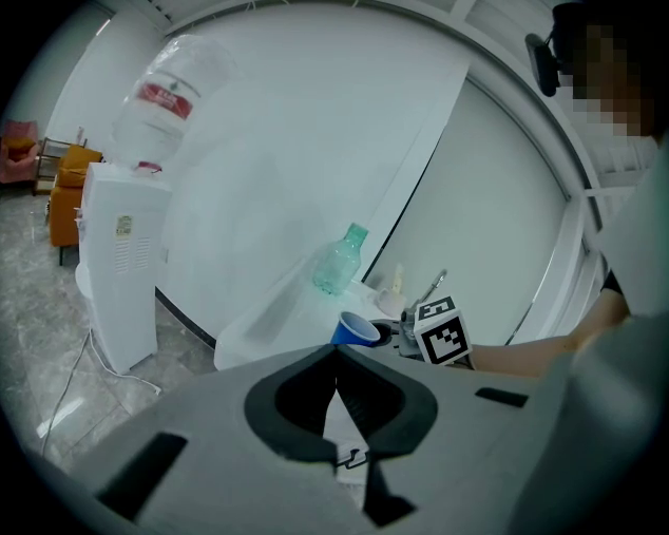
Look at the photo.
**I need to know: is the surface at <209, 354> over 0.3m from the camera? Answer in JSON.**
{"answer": true}

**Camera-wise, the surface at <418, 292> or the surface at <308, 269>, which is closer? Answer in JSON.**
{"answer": "surface at <308, 269>"}

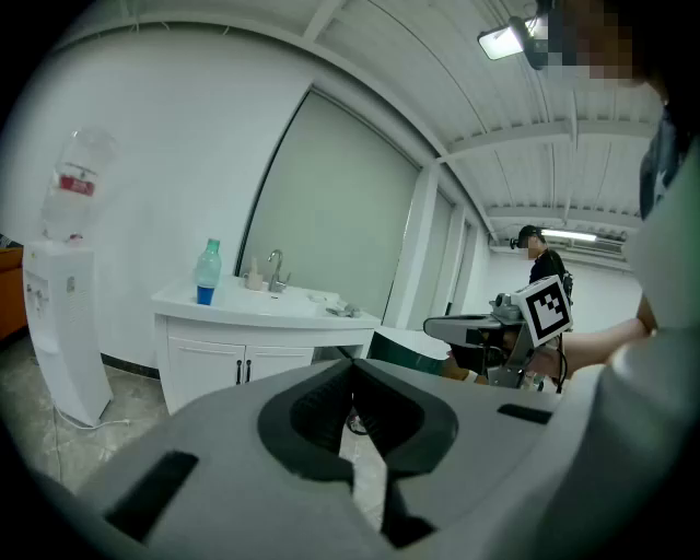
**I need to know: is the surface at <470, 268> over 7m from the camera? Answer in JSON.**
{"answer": false}

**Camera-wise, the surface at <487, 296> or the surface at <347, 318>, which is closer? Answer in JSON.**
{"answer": "surface at <347, 318>"}

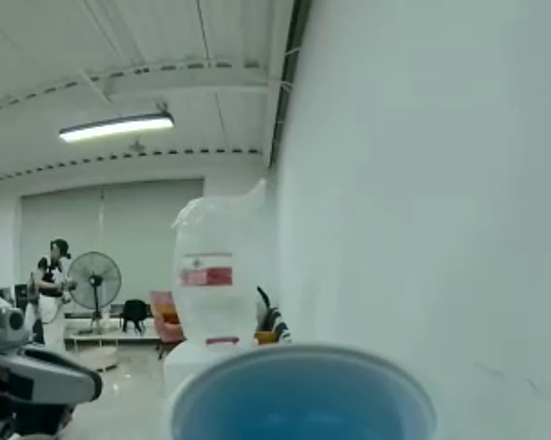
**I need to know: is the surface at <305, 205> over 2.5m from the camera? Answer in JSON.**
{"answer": false}

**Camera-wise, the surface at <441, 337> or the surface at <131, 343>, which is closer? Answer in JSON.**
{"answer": "surface at <441, 337>"}

